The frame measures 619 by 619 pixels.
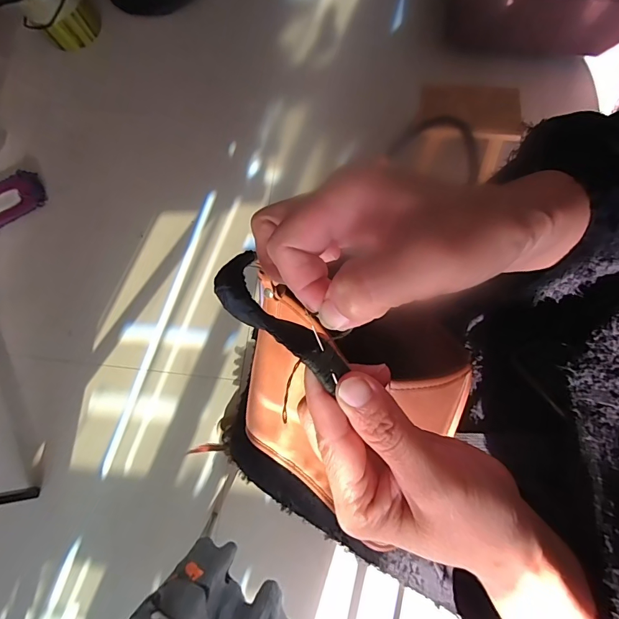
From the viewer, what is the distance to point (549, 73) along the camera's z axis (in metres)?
1.131

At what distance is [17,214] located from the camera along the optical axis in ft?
3.849

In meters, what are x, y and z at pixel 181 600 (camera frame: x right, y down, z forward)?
(-0.190, 0.423, 0.654)

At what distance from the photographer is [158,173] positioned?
3.735 feet

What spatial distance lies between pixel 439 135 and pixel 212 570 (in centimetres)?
102.7

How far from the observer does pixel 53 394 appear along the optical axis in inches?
42.42

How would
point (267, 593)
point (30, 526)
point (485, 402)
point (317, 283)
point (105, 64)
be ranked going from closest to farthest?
point (317, 283), point (485, 402), point (267, 593), point (30, 526), point (105, 64)

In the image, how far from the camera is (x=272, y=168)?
3.919 feet

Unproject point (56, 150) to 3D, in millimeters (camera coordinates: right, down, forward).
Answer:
(-774, -497, 1166)

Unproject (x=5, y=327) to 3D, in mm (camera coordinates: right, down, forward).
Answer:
(-843, 37, 1126)

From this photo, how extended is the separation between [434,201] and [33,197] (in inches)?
54.91

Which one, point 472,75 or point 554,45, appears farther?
point 472,75

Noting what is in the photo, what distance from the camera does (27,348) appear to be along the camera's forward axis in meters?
1.108

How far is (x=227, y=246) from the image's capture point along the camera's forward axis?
115.0 centimetres

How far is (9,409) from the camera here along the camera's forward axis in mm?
1076

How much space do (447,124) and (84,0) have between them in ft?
4.193

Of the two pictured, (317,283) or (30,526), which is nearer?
(317,283)

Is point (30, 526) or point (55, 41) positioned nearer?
point (30, 526)

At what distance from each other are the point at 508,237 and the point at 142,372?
1.077m

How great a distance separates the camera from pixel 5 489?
1004 mm

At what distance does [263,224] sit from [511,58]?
4.451 ft

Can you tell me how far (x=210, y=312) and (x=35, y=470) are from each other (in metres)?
0.556

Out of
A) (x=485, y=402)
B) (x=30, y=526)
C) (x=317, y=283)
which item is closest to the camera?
(x=317, y=283)
